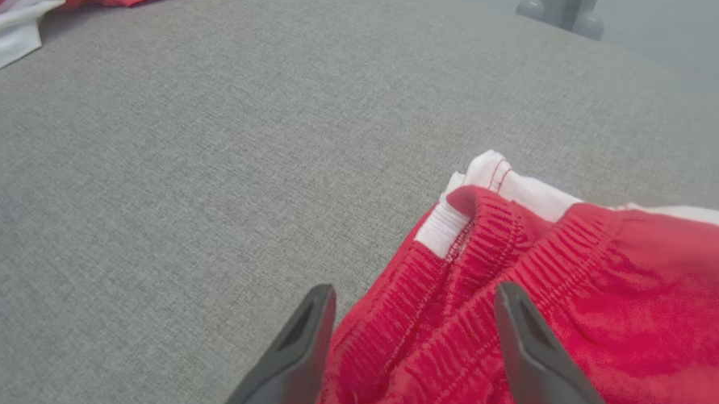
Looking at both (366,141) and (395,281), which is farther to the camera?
(366,141)

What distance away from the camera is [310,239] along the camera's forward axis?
167 mm

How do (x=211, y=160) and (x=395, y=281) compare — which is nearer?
(x=395, y=281)

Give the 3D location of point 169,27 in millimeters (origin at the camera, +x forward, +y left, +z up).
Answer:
(283, 124, 115)

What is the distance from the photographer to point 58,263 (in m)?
0.18

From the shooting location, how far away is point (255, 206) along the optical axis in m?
0.18

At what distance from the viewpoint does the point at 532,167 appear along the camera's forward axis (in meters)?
0.18

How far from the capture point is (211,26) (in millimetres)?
280

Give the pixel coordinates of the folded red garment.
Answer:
[700,324]

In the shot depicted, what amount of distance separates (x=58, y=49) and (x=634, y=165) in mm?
350

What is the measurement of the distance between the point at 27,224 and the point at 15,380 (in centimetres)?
7.1

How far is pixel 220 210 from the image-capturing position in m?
0.18

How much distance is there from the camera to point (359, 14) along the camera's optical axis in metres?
0.28

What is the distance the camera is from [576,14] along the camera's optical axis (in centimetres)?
49.3

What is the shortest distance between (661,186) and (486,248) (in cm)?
11.5

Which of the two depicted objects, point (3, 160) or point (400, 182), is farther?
point (3, 160)

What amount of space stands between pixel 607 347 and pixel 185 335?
144 millimetres

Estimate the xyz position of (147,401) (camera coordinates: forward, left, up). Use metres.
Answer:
(0.138, 0.071, -0.068)
